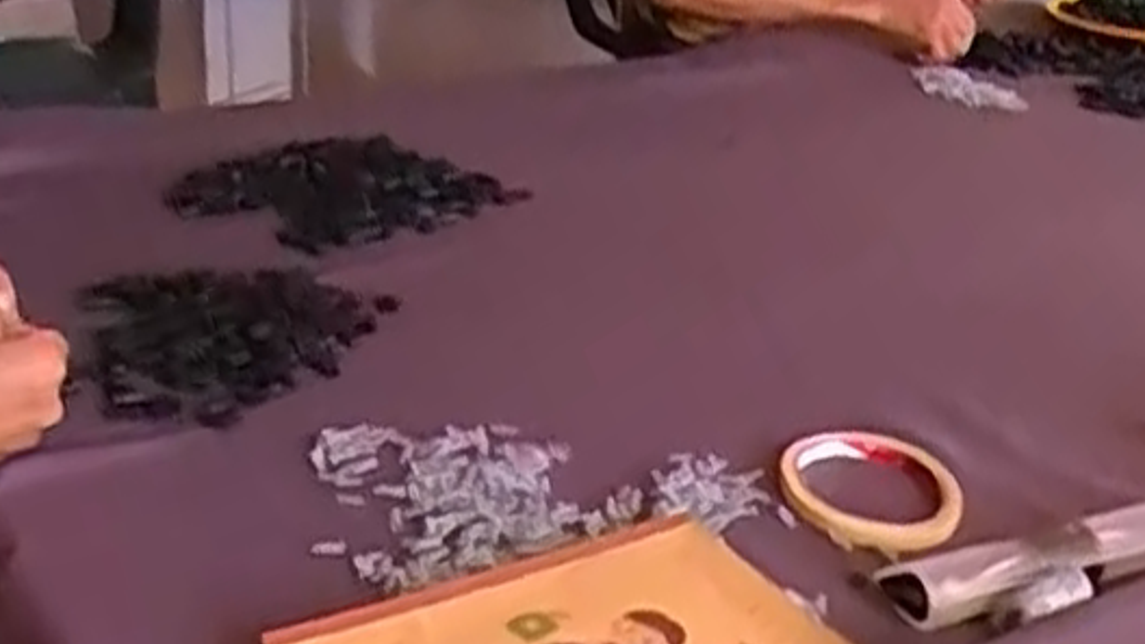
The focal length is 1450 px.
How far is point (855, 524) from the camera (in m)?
0.74
